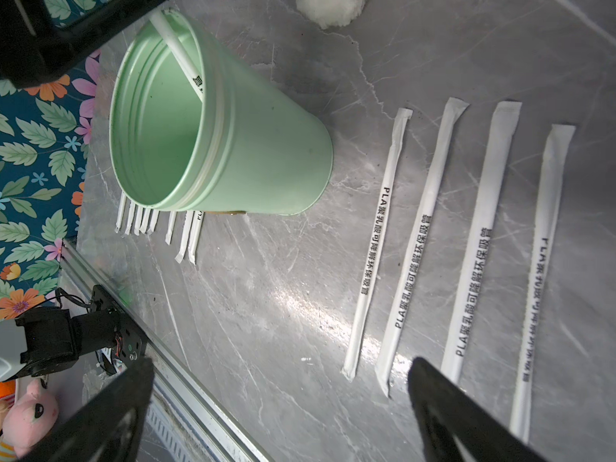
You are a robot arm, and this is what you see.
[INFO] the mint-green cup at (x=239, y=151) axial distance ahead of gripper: 9.0 centimeters.
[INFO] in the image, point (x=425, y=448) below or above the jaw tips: Below.
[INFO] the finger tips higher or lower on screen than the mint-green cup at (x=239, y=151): Lower.
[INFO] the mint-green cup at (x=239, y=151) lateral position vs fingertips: Left 2.1 centimeters.
